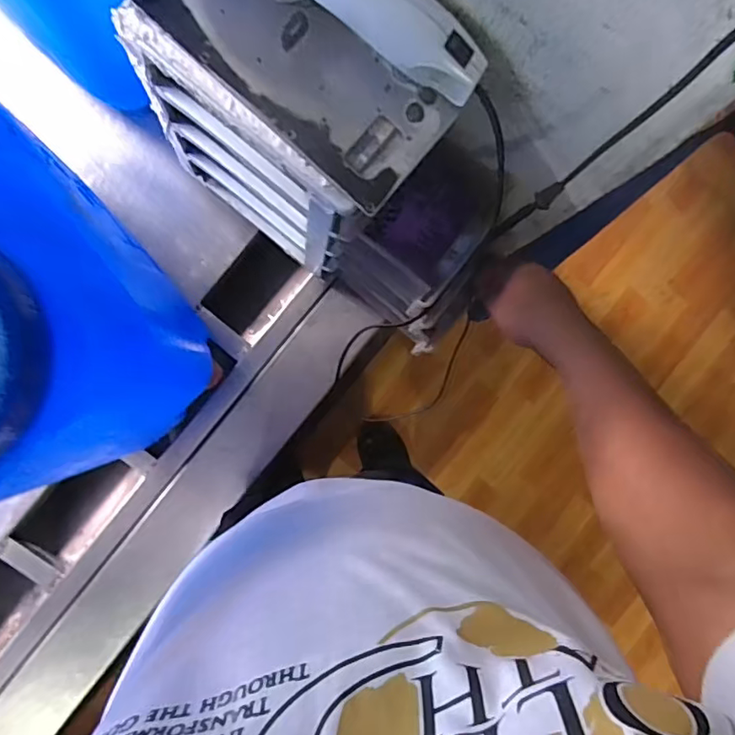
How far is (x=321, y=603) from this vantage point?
0.27 m

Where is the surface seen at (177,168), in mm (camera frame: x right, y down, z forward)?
(-216, -220, 669)

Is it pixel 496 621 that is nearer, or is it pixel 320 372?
pixel 496 621

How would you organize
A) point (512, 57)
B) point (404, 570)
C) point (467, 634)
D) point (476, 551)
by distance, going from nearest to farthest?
point (467, 634), point (404, 570), point (476, 551), point (512, 57)

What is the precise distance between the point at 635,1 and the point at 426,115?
157mm

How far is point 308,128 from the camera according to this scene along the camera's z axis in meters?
0.43

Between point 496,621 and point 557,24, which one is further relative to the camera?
point 557,24

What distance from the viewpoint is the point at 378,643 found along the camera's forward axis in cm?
24.7

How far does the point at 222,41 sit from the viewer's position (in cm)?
43.0

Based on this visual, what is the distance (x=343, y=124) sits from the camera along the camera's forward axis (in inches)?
17.07

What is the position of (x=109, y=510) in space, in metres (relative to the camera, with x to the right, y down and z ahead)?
(-0.319, 0.182, 0.677)

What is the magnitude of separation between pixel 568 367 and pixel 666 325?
3.766 feet

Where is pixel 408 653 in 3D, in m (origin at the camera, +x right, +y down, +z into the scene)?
(0.019, 0.134, 0.243)

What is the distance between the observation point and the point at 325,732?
21.4 centimetres

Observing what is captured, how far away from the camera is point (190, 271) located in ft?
2.21

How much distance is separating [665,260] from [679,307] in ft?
0.40

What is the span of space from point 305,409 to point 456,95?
38.5 centimetres

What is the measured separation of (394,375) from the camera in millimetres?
1328

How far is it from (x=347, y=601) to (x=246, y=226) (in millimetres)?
510

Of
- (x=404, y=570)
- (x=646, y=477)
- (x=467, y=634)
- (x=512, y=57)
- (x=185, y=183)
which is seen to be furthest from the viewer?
(x=185, y=183)

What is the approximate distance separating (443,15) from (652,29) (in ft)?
0.47

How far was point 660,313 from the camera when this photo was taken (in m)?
1.40

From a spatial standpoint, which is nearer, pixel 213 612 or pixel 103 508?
pixel 213 612
